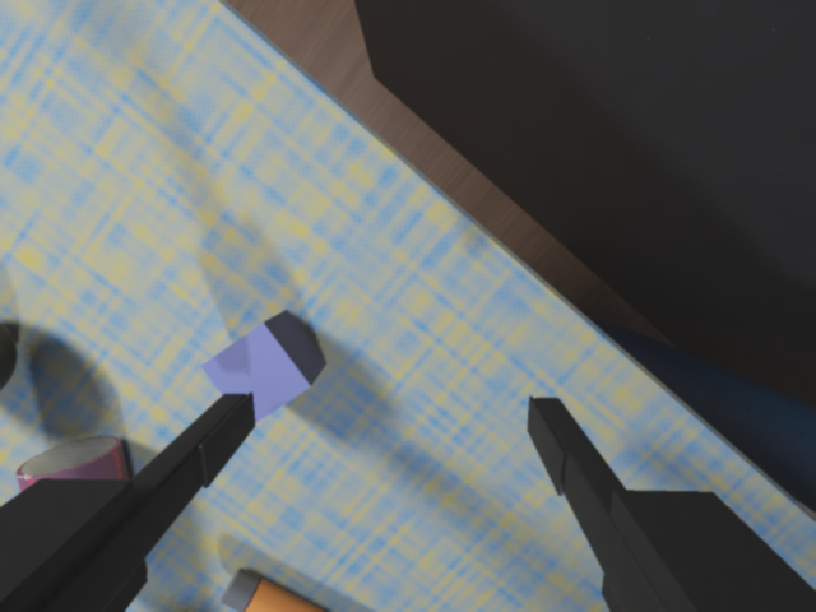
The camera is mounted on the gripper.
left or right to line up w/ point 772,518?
right
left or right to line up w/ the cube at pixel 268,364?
left
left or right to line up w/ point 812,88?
right
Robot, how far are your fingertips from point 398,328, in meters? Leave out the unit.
0.044
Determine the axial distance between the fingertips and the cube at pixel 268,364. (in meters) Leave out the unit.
0.011
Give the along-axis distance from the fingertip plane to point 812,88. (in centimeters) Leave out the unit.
10.9
